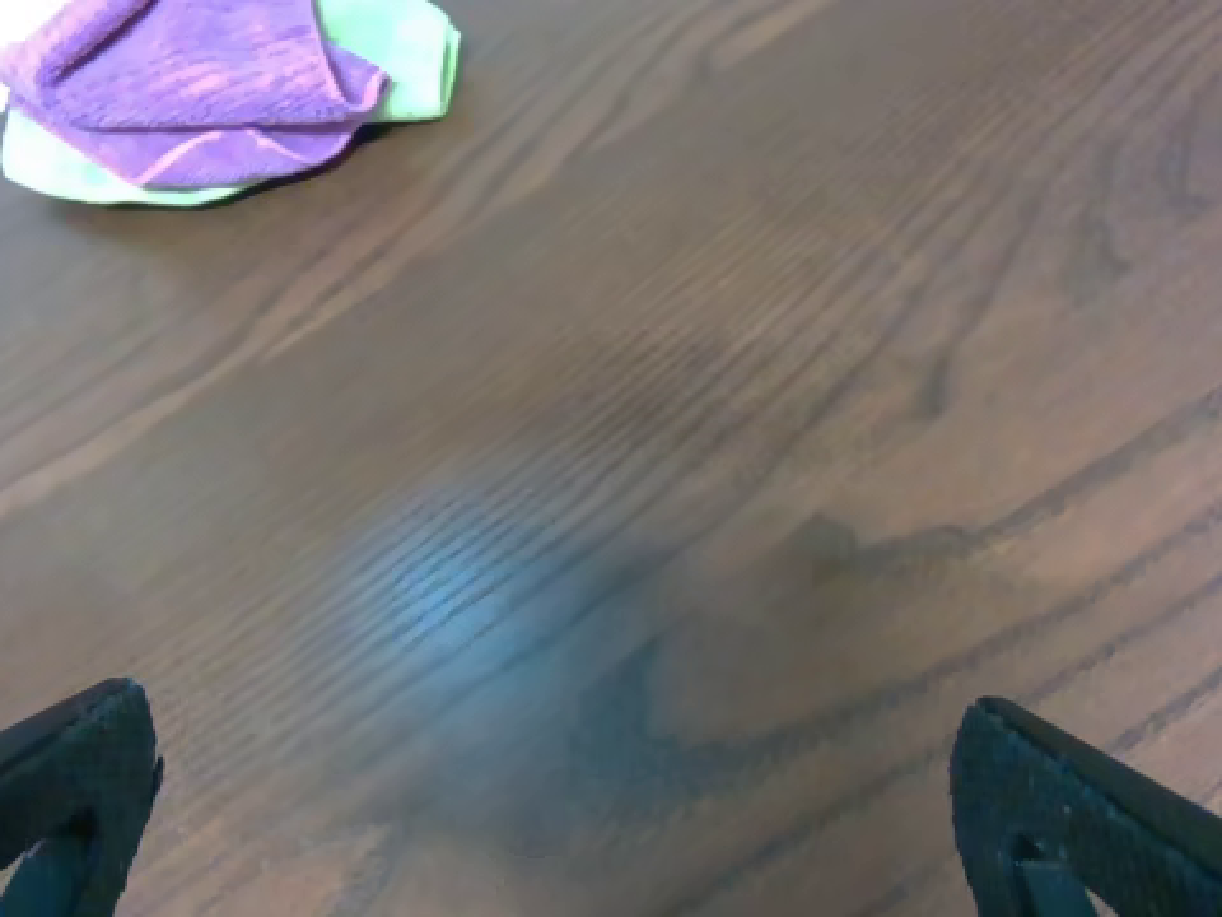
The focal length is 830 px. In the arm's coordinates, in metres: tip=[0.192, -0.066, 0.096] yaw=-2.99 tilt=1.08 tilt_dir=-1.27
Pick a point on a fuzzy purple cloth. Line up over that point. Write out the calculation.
Fuzzy purple cloth: pixel (202, 90)
Where the gripper would land: (681, 898)
Offset right in the picture ≈ -0.165 m
Offset up in the picture ≈ 0.298 m
Picture right, in the arm's axes = (cos(yaw), sin(yaw)) = (cos(-2.99), sin(-2.99)) = (-0.989, -0.151)
Picture up, in the arm's axes = (-sin(yaw), cos(yaw)) = (0.151, -0.989)
Move = offset right * picture right + offset up * picture up = -0.165 * (-0.989, -0.151) + 0.298 * (0.151, -0.989) = (0.208, -0.270) m
Goal = tip + move = (0.192, -0.066) + (0.208, -0.270) = (0.400, -0.336) m
Distance to move = sqrt(0.208^2 + (-0.270)^2) = 0.341 m
Lined up already (within 0.02 m)? 0.341 >= 0.02, so no
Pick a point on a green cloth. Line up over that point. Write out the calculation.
Green cloth: pixel (421, 59)
Where the gripper would land: (681, 898)
Offset right in the picture ≈ -0.084 m
Offset up in the picture ≈ 0.339 m
Picture right, in the arm's axes = (cos(yaw), sin(yaw)) = (cos(-2.99), sin(-2.99)) = (-0.989, -0.151)
Picture up, in the arm's axes = (-sin(yaw), cos(yaw)) = (0.151, -0.989)
Move = offset right * picture right + offset up * picture up = -0.084 * (-0.989, -0.151) + 0.339 * (0.151, -0.989) = (0.134, -0.323) m
Goal = tip + move = (0.192, -0.066) + (0.134, -0.323) = (0.326, -0.389) m
Distance to move = sqrt(0.134^2 + (-0.323)^2) = 0.350 m
Lined up already (within 0.02 m)? 0.350 >= 0.02, so no
